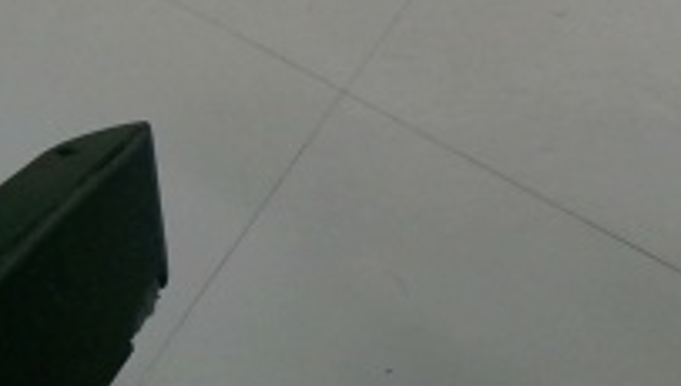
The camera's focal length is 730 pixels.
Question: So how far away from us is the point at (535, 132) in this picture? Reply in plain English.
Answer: Close to 19.7 centimetres.

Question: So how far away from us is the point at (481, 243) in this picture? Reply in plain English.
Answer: Close to 19.0 centimetres.

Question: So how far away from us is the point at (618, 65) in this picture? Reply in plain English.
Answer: Close to 19.9 centimetres.

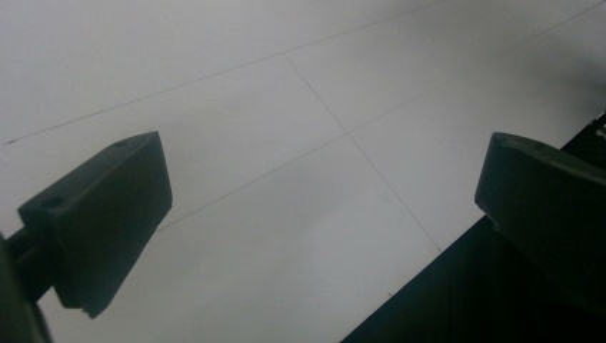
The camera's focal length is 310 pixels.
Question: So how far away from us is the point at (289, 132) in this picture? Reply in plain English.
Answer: Close to 23.1 centimetres.

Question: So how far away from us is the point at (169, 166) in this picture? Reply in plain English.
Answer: Close to 19.9 centimetres.

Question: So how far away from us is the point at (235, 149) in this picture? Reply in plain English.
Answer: Close to 21.5 centimetres.

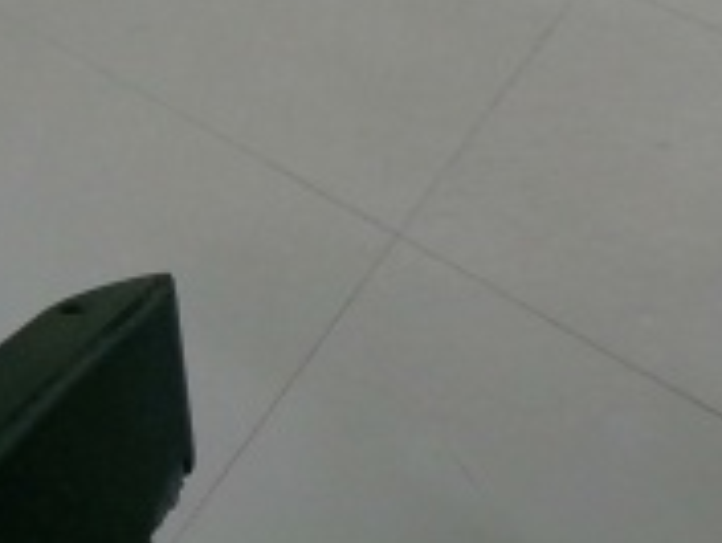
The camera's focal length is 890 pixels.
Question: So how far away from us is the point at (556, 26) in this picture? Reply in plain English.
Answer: Close to 22.9 centimetres.

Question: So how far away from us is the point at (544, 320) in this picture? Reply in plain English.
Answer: Close to 19.6 centimetres.

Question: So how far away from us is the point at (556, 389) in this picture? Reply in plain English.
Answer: Close to 18.9 centimetres.

